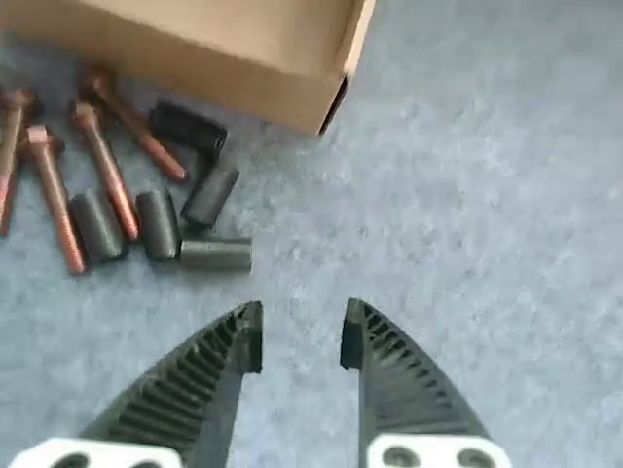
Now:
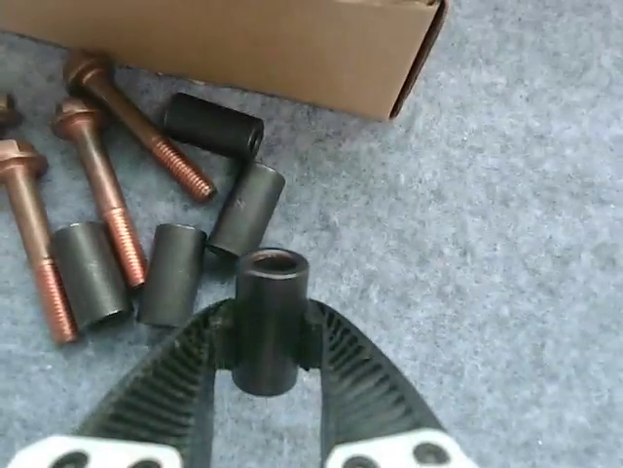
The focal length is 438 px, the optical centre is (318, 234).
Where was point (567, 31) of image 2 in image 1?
[453, 78]
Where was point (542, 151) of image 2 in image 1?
[425, 165]
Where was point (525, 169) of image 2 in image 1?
[411, 176]
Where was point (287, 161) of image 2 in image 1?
[242, 158]
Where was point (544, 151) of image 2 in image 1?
[426, 165]
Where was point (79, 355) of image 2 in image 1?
[86, 284]
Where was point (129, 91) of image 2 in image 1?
[127, 96]
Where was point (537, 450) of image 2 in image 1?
hidden
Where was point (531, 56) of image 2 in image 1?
[425, 94]
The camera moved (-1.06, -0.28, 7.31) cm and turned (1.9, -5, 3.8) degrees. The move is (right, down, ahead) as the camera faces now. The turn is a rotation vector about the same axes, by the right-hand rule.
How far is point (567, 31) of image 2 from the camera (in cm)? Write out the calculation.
In image 1: (453, 78)
Lens distortion: small
Corrected for the turn = (453, 78) rotated by (-1.9, 5, -3.8) degrees = (484, 80)
Parallax in x = 484 - 567 = -83 px
Pixels from centre = 484 - 318 = 166 px
Depth = (focal length × move right - pixels from centre × move ahead) / parallax = (438 × (-1.06) - 166 × 7.31) / (-83) = (-464.28 - 1213.46) / (-83) = -1677.74 / (-83) = 20.2 cm
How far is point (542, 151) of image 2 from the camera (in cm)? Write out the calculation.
In image 1: (425, 165)
Lens distortion: small
Corrected for the turn = (425, 165) rotated by (-1.9, 5, -3.8) degrees = (461, 170)
Parallax in x = 461 - 542 = -81 px
Pixels from centre = 461 - 318 = 143 px
Depth = (focal length × move right - pixels from centre × move ahead) / parallax = (438 × (-1.06) - 143 × 7.31) / (-81) = (-464.28 - 1045.33) / (-81) = -1509.61 / (-81) = 18.6 cm
